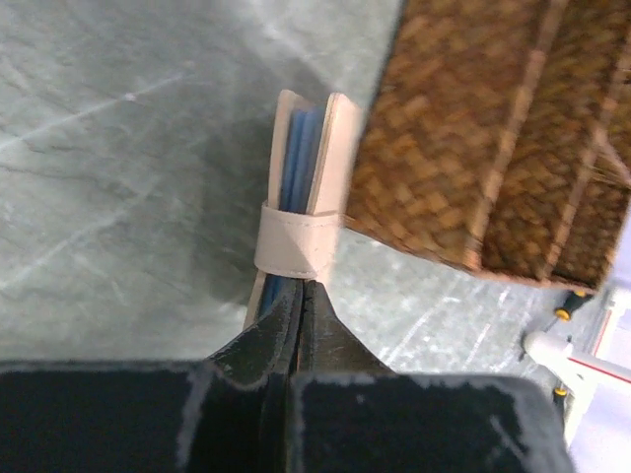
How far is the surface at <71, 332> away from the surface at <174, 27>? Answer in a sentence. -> In the real scene, the surface at <71, 332> and the surface at <174, 27> are separated by 11.6 cm, point to point.
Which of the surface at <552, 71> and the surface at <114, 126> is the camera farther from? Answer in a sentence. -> Of the surface at <552, 71> and the surface at <114, 126>, the one with the larger depth is the surface at <552, 71>.
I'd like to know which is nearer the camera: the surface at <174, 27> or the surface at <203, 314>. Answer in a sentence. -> For the surface at <174, 27> versus the surface at <203, 314>, closer to the camera is the surface at <174, 27>.
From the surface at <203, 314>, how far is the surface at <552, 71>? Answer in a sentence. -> The surface at <203, 314> and the surface at <552, 71> are 25.6 cm apart.
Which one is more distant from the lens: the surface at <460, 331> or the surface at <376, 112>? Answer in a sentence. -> Out of the surface at <460, 331> and the surface at <376, 112>, the one further from the camera is the surface at <460, 331>.
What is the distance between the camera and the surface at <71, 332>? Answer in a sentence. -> The photo places the surface at <71, 332> at a depth of 15.6 cm.
